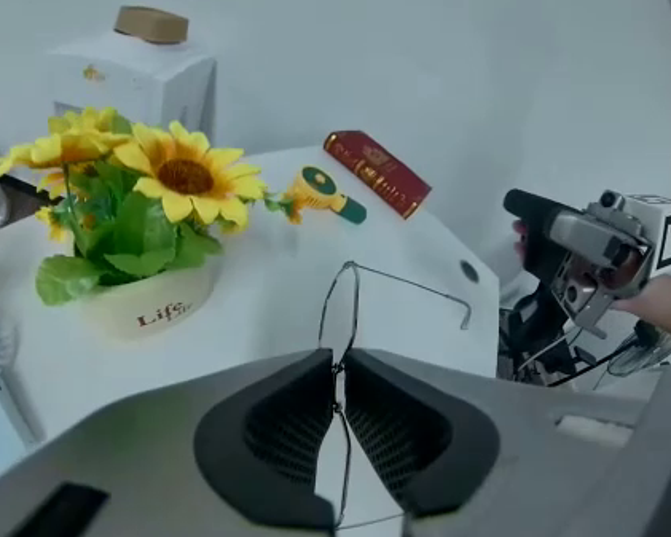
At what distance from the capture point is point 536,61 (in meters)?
0.455

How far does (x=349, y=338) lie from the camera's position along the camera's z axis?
0.306m

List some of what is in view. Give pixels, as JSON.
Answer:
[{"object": "thin wire-framed glasses", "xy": [346, 293]}]

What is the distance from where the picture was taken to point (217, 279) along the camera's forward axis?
26.2 centimetres

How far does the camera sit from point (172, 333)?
8.30 inches

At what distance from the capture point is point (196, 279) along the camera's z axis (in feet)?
0.645

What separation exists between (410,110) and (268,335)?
734 millimetres

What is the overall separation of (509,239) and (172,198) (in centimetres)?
156.5

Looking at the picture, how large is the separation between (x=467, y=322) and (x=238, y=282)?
0.418 m

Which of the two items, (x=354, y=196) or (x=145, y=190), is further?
(x=354, y=196)

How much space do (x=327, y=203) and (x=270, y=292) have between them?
19.3 centimetres

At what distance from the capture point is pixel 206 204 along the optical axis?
120mm

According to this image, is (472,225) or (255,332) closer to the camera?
(255,332)

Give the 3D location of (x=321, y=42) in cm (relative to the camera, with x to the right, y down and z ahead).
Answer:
(-4.1, -57.8, 45.6)

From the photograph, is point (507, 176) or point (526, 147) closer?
point (526, 147)

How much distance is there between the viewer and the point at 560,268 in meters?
0.206

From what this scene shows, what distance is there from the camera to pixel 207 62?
426 millimetres

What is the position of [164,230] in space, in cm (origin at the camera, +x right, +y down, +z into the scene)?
(-10.8, -2.1, 13.4)
